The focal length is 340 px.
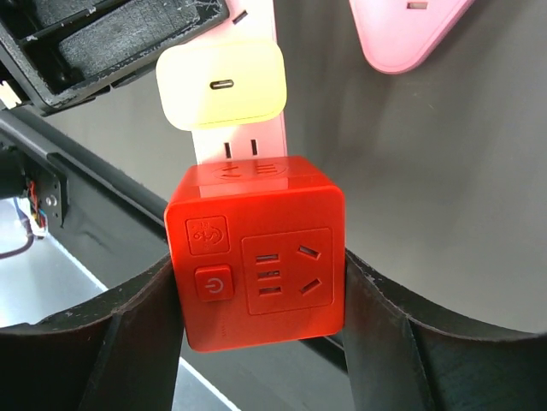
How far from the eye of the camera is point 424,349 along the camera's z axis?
2.45 inches

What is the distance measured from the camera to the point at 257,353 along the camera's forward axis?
27.8 cm

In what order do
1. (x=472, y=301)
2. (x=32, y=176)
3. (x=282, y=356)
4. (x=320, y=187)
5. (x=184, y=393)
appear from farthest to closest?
(x=32, y=176) → (x=184, y=393) → (x=282, y=356) → (x=472, y=301) → (x=320, y=187)

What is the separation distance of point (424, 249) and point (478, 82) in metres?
0.087

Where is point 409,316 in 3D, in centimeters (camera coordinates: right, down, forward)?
(3.1, 2.5, 7.6)

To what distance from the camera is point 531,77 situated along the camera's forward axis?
0.459ft

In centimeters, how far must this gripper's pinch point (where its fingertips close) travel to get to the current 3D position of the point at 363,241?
7.9

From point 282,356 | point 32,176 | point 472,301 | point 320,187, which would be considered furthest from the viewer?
point 32,176

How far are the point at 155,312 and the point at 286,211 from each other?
48mm

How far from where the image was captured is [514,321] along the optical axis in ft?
0.551

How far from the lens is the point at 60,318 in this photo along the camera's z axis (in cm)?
7.2

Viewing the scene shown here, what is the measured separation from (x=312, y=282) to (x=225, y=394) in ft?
0.856

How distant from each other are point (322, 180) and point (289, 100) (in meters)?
0.108

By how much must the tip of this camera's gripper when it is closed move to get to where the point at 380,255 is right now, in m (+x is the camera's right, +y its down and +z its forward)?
(0.068, 0.008, 0.050)

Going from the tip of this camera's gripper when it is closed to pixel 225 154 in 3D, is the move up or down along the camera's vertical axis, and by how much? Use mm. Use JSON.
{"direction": "up", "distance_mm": 44}

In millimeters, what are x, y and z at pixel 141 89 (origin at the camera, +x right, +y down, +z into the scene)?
(-111, -100, 280)

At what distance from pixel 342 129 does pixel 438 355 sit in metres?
0.153

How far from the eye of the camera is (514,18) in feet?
0.452

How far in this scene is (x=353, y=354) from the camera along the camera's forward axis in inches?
4.45

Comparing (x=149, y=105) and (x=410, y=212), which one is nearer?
(x=410, y=212)

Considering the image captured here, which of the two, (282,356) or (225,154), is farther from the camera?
(282,356)

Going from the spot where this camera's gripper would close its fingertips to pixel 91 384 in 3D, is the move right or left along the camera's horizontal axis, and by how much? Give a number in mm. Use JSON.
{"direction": "left", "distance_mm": 30}

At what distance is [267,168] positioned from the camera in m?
0.135

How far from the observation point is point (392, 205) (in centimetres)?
18.8

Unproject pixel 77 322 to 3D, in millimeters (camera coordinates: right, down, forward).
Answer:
(-40, 23, 68)

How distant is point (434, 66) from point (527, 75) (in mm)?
38

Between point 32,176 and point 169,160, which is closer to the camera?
point 169,160
